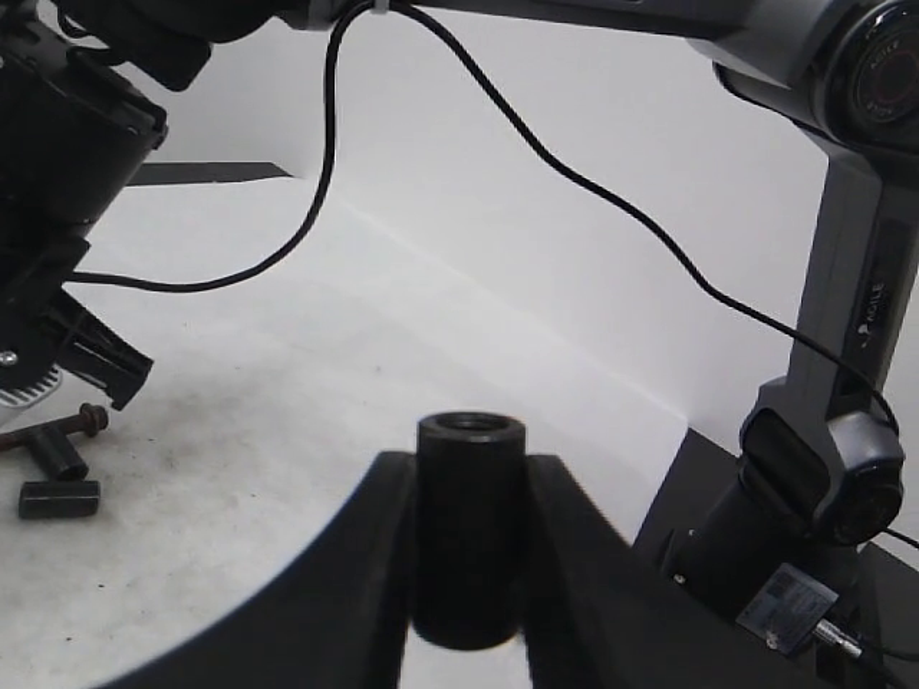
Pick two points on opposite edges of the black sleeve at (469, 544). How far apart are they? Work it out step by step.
Real size ≈ 3.6 cm
Edges: (468, 651), (472, 412)
Size in pixels = sqrt((472 - 468)^2 + (651 - 412)^2) = 239 px
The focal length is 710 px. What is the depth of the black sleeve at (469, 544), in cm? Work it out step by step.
Depth = focal length * real size / size in pixels = 710 * 3.6 / 239 = 10.7 cm
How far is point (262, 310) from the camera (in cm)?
61.6
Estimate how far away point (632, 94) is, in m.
0.71
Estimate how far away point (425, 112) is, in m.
0.82
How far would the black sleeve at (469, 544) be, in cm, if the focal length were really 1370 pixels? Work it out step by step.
Depth = focal length * real size / size in pixels = 1370 * 3.6 / 239 = 20.6 cm
